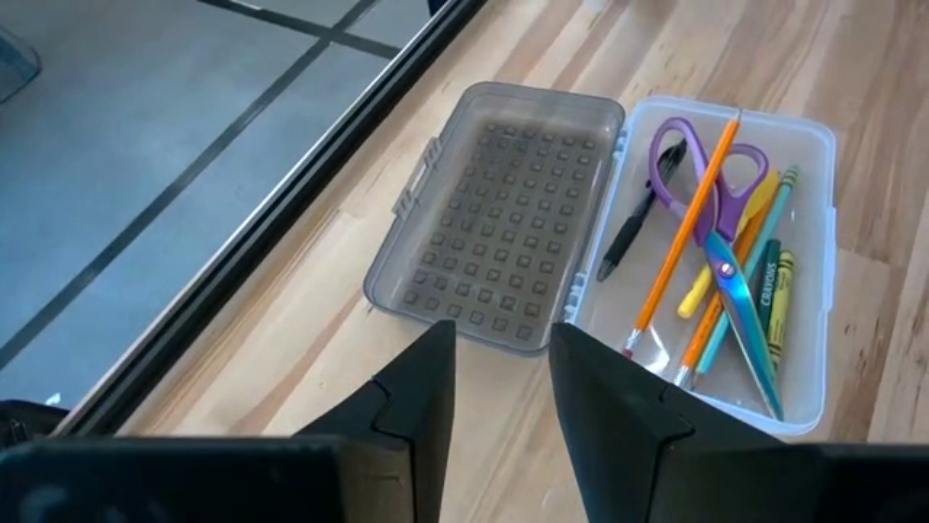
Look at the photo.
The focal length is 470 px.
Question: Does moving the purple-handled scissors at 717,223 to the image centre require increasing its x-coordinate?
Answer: no

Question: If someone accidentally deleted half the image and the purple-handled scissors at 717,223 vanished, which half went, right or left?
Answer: right

